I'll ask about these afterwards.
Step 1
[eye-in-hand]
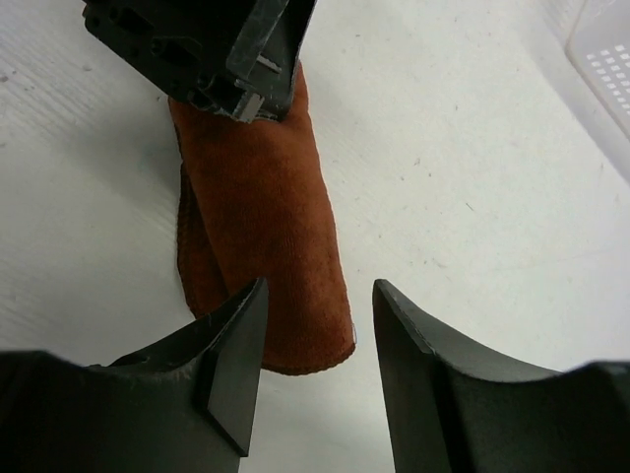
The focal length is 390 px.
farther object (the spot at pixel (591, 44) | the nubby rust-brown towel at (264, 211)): spot at pixel (591, 44)
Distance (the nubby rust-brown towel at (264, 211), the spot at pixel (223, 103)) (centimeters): 6.4
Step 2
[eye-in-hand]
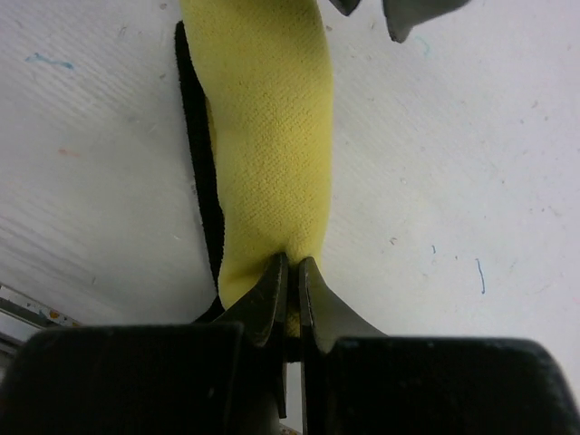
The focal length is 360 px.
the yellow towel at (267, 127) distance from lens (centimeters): 13.9
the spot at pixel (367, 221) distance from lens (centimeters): 20.0
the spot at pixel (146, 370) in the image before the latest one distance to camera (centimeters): 6.5
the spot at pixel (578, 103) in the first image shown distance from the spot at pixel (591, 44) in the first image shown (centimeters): 5.5
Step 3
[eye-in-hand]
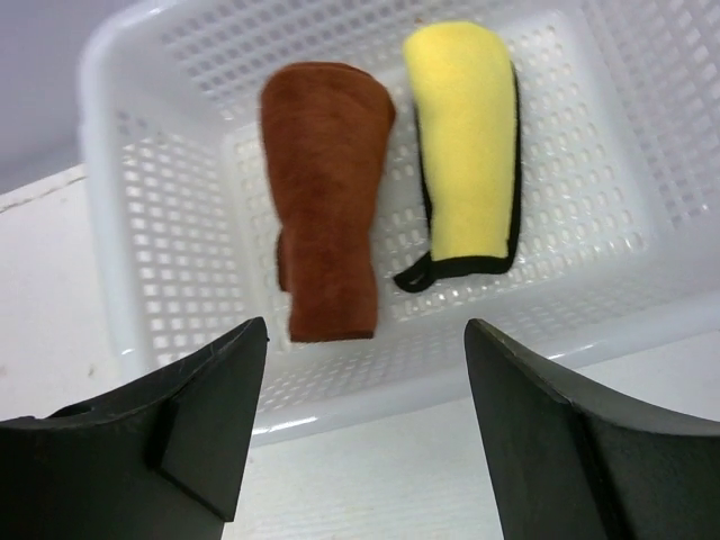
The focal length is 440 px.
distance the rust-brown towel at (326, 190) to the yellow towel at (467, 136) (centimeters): 8.9
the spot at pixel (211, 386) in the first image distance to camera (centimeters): 7.6
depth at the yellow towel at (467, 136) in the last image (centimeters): 26.2
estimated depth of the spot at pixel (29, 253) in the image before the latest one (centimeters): 14.0
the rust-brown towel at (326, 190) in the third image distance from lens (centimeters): 26.2
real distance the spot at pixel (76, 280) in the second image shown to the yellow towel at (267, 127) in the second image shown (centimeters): 10.0
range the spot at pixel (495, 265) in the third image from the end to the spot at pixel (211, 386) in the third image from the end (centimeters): 31.0
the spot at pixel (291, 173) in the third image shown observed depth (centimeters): 26.6
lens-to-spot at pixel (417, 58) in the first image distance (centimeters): 30.2
